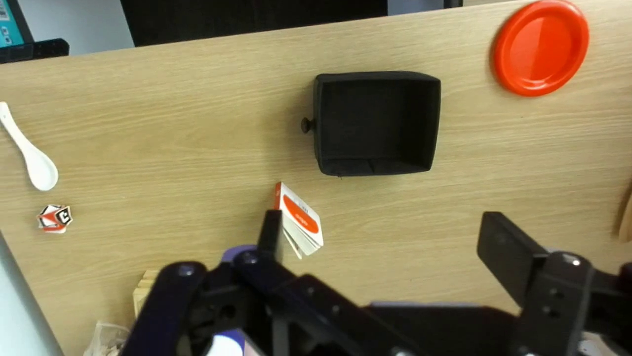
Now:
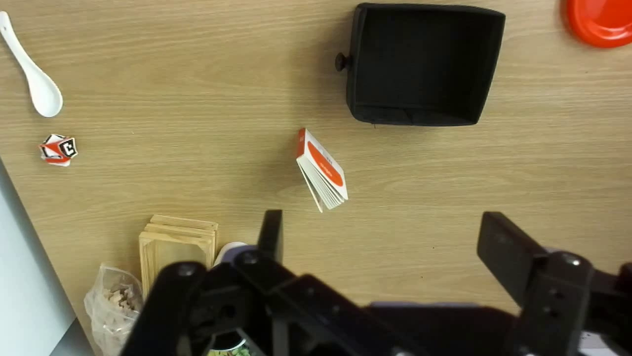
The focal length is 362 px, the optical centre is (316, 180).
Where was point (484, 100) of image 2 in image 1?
[433, 149]
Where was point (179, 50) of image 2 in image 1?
[162, 123]
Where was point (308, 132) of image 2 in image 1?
[284, 185]
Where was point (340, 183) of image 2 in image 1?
[316, 229]
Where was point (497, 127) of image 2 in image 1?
[452, 168]
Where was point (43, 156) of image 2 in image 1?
[41, 226]
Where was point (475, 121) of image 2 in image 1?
[428, 168]
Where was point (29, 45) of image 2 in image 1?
[27, 129]
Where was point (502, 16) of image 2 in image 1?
[438, 80]
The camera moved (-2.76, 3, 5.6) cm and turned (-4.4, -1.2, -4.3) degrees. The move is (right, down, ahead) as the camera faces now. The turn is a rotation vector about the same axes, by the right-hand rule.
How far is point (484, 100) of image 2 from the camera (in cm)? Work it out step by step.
Match in image 1: (433, 149)
Lens distortion: small
Without the rotation = (433, 149) rotated by (4.4, 1.2, 4.3) degrees = (446, 130)
Parallax in x = 446 - 484 = -38 px
Pixels from centre = 446 - 316 = 130 px
Depth = (focal length · move right - pixels from centre · move ahead) / parallax = (362 · (-2.76) - 130 · 5.6) / (-38) = (-999.12 - 728) / (-38) = -1727.12 / (-38) = 45.5 cm
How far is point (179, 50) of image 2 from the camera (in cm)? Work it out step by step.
Match in image 1: (162, 123)
Lens distortion: small
Without the rotation = (162, 123) rotated by (4.4, 1.2, 4.3) degrees = (174, 83)
Parallax in y = 83 - 50 = 33 px
Pixels from centre = 83 - 180 = -97 px
Depth = (focal length · move down - pixels from centre · move ahead) / parallax = (362 · 3 - (-97) · 5.6) / 33 = (1086 - (-543.2)) / 33 = 1629.2 / 33 = 49.4 cm
